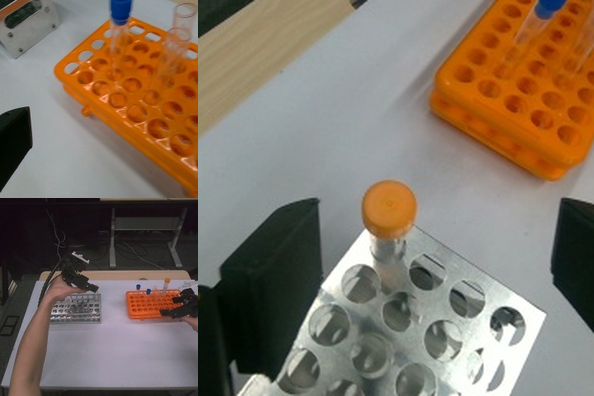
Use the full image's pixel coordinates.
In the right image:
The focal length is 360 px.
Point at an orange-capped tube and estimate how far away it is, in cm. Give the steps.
Pixel: (388, 221)
Endpoints: (365, 221), (413, 221)
Span in pixels = 413 - 365 = 48 px
Physical span: about 1.8 cm
Distance from the camera = focal length * physical span / span in pixels = 360 * 1.8 / 48 = 13.5 cm
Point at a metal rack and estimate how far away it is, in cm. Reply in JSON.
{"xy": [419, 329], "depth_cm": 16.9}
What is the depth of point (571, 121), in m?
0.264
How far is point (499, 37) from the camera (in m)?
0.288
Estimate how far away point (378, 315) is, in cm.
16.9
